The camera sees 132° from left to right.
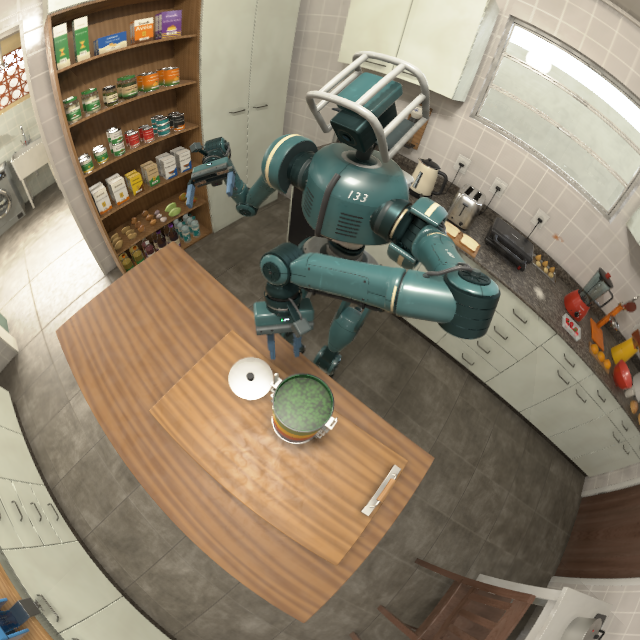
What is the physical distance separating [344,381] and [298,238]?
112.4 cm

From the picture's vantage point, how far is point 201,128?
57.28 inches

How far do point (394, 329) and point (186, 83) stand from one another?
87.57 inches

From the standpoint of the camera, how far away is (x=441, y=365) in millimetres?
1898

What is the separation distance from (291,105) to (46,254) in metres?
2.892

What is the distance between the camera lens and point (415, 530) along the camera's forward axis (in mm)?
1252

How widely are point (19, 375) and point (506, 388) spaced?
12.175ft

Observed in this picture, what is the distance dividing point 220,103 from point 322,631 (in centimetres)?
332.3

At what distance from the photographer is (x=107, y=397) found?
64.7cm

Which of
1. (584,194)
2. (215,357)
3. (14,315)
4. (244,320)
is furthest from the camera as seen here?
(14,315)

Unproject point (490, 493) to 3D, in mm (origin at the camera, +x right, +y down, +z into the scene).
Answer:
(1176, 1197, 1400)

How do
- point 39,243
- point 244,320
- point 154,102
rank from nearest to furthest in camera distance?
1. point 244,320
2. point 154,102
3. point 39,243

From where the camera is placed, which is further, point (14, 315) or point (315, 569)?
point (14, 315)

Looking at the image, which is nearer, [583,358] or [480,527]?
[583,358]

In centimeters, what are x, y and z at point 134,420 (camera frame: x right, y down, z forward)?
(-53.0, 28.7, 63.5)

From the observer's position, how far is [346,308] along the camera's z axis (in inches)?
43.16

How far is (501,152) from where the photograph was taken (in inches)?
47.84

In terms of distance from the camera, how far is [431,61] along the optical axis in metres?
0.889

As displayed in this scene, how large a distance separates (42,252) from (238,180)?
2917 mm

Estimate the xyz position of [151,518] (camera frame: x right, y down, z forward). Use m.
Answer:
(-0.941, 1.108, 1.067)

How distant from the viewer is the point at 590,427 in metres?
1.189

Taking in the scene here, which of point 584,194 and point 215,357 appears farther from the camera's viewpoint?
point 584,194

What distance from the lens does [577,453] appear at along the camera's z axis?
1.364 m
